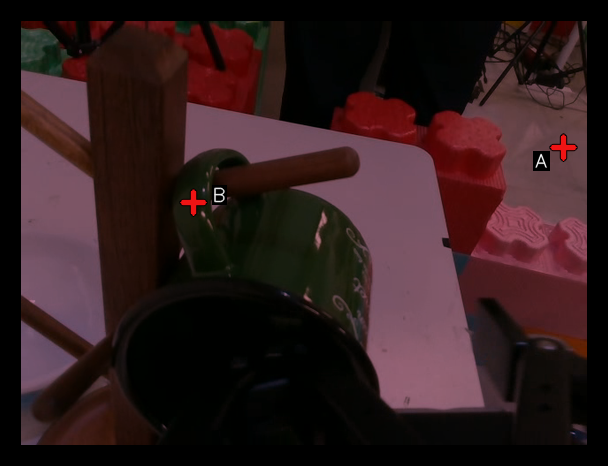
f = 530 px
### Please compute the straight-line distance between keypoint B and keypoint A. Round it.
219 centimetres

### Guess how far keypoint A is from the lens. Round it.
208 centimetres

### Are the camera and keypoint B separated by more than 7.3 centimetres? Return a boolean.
True

